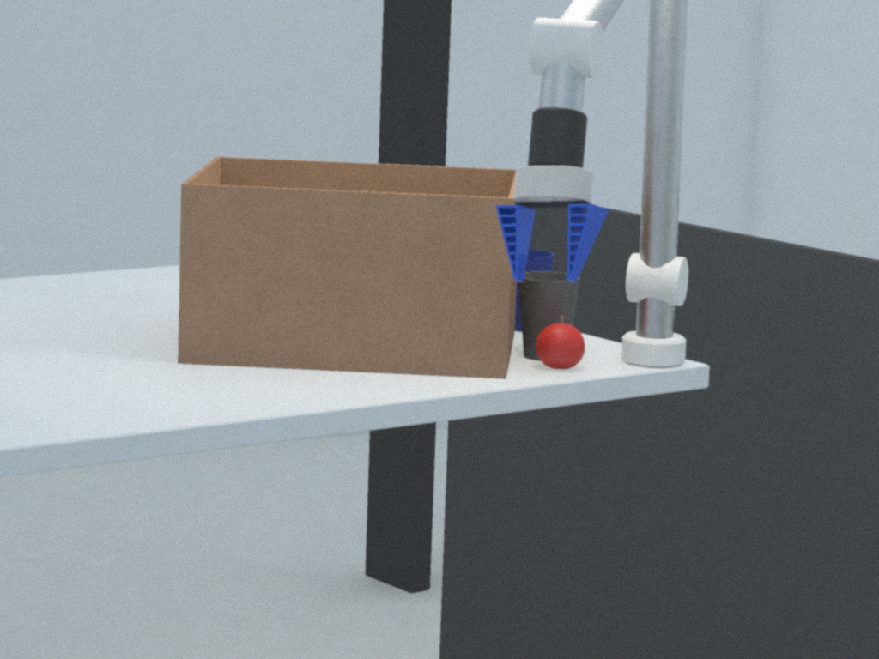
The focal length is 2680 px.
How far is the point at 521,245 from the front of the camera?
285.6 centimetres

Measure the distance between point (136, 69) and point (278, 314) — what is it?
3.519 metres

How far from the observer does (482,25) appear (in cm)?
710.8

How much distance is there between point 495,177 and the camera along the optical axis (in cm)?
349.4

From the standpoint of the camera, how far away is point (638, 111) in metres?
7.387

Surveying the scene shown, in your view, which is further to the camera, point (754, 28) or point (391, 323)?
point (754, 28)

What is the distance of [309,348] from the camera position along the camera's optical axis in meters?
3.249

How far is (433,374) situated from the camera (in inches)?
127.76

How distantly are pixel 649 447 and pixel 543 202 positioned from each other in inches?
48.22

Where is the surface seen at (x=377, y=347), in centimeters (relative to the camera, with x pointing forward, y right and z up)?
(324.3, -7.5, -2.1)

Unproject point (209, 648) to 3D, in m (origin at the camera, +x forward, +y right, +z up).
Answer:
(5.204, -0.447, -0.619)

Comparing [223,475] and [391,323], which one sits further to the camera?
[223,475]

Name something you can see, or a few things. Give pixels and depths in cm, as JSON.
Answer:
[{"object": "cup", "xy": [544, 305], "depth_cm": 334.4}]

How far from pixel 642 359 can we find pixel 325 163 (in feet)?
1.647

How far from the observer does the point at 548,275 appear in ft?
11.182

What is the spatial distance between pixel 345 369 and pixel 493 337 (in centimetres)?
18.4

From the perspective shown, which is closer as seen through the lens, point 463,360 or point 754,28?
point 463,360

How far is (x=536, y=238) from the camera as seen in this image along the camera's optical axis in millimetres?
4184
